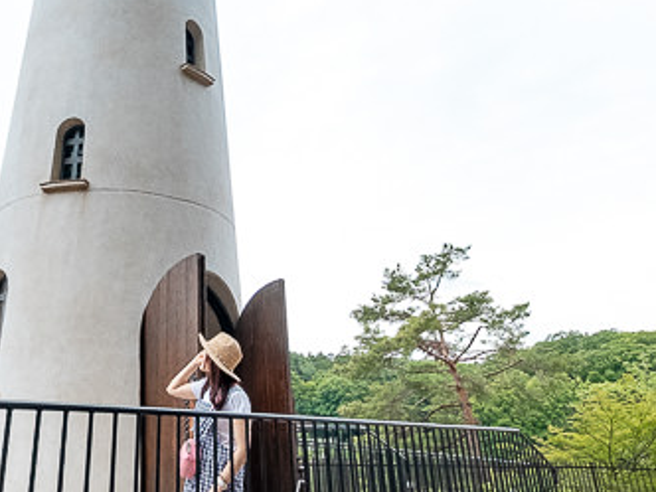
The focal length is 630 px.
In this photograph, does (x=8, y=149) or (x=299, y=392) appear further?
(x=299, y=392)

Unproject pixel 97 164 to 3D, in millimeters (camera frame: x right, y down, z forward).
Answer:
(-2685, -940, 6786)

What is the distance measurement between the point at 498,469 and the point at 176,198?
4.47 metres

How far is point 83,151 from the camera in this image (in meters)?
6.92

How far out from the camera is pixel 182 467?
4166 mm

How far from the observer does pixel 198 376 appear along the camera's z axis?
503 centimetres

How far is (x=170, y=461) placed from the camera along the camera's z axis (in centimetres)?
603

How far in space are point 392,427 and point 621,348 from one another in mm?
54863

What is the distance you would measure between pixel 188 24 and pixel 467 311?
20.4 m

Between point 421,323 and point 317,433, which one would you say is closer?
point 317,433

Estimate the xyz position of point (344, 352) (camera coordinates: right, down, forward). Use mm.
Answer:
(223, 4474, 29021)

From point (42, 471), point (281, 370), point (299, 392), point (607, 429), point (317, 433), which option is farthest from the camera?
point (299, 392)

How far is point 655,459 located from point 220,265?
21.6 meters

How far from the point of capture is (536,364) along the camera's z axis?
2721 cm

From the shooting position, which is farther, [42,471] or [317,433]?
[42,471]

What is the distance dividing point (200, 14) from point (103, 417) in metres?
5.51

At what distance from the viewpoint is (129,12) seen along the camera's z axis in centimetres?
749

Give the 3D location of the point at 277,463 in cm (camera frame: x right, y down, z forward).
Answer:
(-62, 218, 673)

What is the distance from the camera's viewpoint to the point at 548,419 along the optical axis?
44.1 meters

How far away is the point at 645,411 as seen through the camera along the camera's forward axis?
24801 mm

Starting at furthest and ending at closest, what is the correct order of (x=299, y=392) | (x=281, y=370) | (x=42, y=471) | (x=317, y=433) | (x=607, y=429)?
1. (x=299, y=392)
2. (x=607, y=429)
3. (x=281, y=370)
4. (x=42, y=471)
5. (x=317, y=433)

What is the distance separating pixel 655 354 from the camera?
5198 centimetres

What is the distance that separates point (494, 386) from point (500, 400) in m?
10.0
